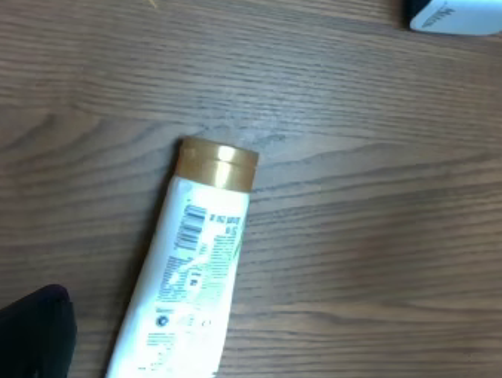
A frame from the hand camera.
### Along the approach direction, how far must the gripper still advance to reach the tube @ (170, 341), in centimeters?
Approx. 13.3cm

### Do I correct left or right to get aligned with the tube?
Left

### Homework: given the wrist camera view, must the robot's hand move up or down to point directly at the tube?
Down

